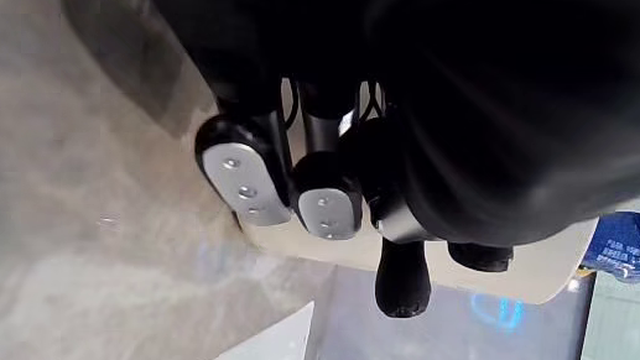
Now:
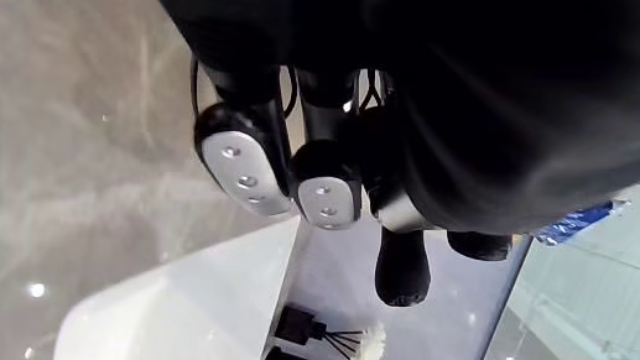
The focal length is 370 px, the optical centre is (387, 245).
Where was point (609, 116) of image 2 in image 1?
on the gripper
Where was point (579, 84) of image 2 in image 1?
on the gripper
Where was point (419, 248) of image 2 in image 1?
on the gripper
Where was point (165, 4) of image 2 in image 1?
on the gripper
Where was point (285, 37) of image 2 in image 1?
on the gripper
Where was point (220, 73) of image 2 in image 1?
on the gripper
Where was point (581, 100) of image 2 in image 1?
on the gripper
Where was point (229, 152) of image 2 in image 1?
on the gripper
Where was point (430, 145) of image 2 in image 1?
on the gripper
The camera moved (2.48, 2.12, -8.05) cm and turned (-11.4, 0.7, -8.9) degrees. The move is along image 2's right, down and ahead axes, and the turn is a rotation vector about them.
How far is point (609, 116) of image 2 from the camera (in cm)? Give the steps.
Match in image 1: it moves with the camera, so can't triangulate
Depth ≈ 5.4 cm
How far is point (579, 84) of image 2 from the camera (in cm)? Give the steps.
Match in image 1: it moves with the camera, so can't triangulate
Depth ≈ 5.0 cm
